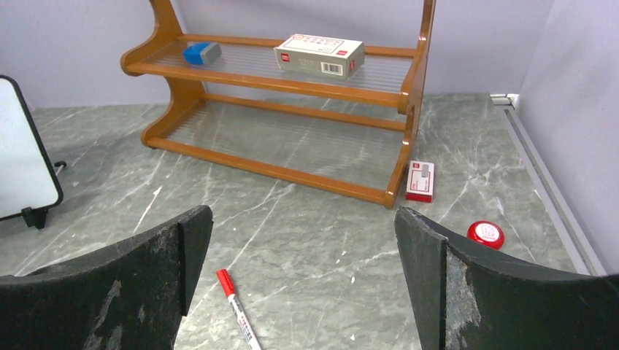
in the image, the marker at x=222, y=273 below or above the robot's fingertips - Below
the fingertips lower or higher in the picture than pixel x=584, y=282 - Higher
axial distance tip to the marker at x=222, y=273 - 8.0 cm
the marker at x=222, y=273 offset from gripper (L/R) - Left 11.4 cm
